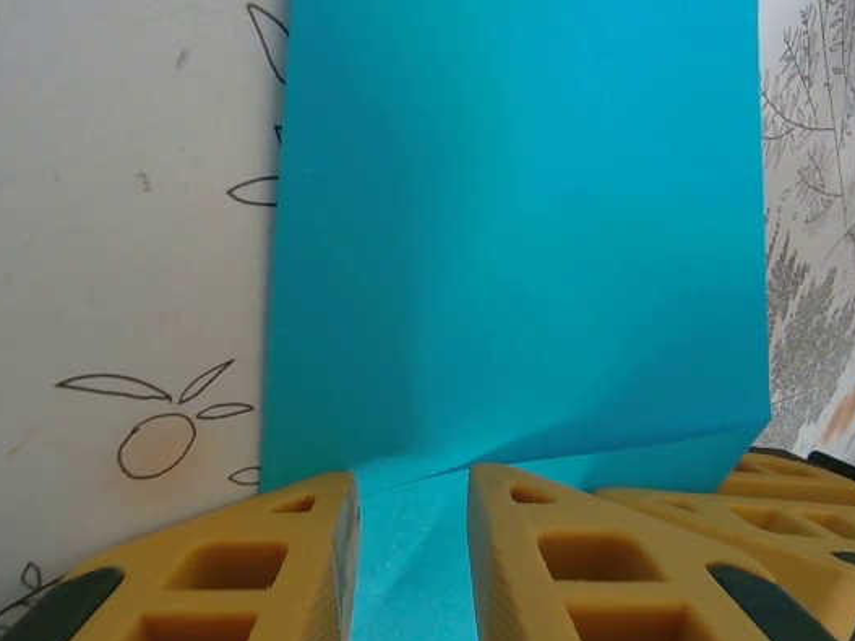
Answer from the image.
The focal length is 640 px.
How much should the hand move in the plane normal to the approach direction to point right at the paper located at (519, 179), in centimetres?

The alignment correction needed for the paper located at (519, 179) in the end effector's frame is 1.6 centimeters to the right and 4.2 centimeters up.

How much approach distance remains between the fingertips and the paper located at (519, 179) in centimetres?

The fingertips would draw level with the paper located at (519, 179) after a forward move of 2.1 centimeters.

